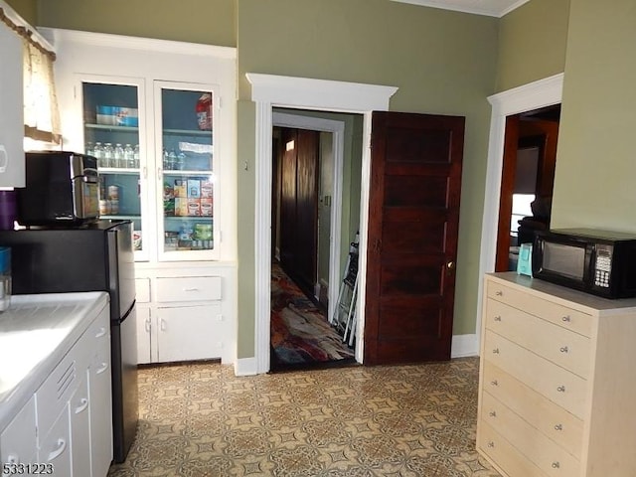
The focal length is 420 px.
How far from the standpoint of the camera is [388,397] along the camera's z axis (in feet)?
9.96

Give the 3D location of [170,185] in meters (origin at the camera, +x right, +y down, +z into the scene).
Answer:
(-1.20, -0.43, 3.44)

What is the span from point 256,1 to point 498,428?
313 centimetres

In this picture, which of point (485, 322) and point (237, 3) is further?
point (237, 3)

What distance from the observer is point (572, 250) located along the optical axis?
1.91 m

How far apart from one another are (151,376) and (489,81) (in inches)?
144

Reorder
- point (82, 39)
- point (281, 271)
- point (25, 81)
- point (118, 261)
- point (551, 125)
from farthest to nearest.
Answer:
point (281, 271) → point (551, 125) → point (82, 39) → point (25, 81) → point (118, 261)

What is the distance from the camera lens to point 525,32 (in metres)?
3.27

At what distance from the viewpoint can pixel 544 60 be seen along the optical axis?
3076 millimetres

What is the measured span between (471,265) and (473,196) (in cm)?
62

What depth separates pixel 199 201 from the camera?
137 inches

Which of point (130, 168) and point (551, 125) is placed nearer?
point (130, 168)

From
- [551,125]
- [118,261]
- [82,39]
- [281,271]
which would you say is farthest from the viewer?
[281,271]

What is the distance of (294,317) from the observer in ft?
16.0

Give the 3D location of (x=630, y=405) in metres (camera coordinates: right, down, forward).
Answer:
(1.28, 0.69, 1.73)

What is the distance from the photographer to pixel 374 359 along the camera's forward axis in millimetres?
3521

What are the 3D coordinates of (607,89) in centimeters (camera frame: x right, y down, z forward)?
(143, -74, 210)

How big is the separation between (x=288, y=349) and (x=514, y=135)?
2.73m

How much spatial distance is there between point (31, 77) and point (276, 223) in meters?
6.53

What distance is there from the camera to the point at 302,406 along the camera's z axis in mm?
2887

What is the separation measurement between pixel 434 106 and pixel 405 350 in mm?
2049

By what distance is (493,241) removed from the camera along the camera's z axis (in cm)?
373

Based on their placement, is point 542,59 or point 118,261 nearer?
point 118,261
